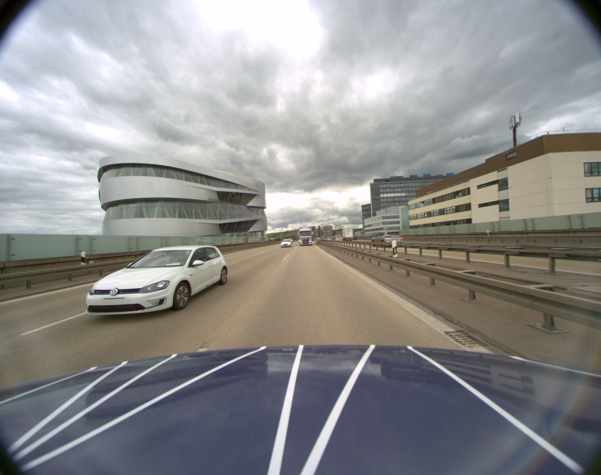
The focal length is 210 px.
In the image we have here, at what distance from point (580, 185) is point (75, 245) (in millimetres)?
60073

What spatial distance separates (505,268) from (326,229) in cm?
2961

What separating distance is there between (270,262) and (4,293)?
11.0 meters

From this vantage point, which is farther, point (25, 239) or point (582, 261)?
point (25, 239)

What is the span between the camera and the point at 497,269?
622 cm

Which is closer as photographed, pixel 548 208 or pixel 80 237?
pixel 80 237

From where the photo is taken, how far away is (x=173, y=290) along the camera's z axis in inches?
181

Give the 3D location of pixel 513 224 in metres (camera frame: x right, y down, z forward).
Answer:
(19.56, -1.38, 19.51)

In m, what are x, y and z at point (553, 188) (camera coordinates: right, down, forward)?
(39.45, -7.98, 33.05)

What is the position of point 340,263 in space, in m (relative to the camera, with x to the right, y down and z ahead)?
(2.21, 1.34, 11.98)

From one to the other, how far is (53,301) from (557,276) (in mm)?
14018

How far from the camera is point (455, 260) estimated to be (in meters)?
8.43

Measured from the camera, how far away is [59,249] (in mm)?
9393

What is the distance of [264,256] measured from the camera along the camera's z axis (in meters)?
19.7

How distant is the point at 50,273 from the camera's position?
25.9 feet

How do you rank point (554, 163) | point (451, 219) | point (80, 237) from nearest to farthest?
point (80, 237) < point (554, 163) < point (451, 219)

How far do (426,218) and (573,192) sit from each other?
4386 centimetres

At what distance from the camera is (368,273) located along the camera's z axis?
8.27 meters

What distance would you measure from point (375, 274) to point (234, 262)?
11.1 meters

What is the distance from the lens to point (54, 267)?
9.16 m

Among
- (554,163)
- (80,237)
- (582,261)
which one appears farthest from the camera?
(554,163)

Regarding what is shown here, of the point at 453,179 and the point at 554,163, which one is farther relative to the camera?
the point at 453,179

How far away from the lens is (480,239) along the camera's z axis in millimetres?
23125
